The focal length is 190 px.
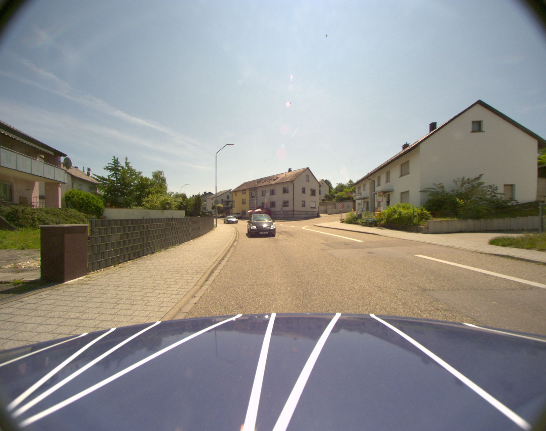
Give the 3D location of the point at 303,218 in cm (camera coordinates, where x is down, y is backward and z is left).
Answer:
(15, -3853, -593)

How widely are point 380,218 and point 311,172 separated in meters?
26.6

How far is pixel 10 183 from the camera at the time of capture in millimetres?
14206

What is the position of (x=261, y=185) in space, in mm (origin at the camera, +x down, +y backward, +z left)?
(-7524, -45074, 2897)

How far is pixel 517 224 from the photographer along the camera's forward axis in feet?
41.8

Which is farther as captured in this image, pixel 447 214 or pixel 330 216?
pixel 330 216

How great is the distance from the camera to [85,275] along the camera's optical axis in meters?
4.40

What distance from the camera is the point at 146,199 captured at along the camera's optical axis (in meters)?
26.8

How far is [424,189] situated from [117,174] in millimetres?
47728

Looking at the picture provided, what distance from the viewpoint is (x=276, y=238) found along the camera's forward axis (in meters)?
12.5

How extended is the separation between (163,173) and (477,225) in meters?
49.7

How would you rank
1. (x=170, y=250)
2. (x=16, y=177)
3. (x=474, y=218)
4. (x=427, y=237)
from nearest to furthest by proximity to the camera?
1. (x=170, y=250)
2. (x=427, y=237)
3. (x=474, y=218)
4. (x=16, y=177)

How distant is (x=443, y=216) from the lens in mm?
12881

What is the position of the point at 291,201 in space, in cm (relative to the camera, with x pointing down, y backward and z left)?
(-329, -3839, -358)

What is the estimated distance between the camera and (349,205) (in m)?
53.8

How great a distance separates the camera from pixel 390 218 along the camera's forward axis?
14.9 meters

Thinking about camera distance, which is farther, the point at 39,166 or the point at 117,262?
the point at 39,166

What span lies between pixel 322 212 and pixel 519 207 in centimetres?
4036

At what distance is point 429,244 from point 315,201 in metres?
34.2

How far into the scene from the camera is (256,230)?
12992 mm

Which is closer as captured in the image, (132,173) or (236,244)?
(236,244)

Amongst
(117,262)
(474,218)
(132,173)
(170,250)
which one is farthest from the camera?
(132,173)

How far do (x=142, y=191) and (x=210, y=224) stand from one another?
24229 millimetres
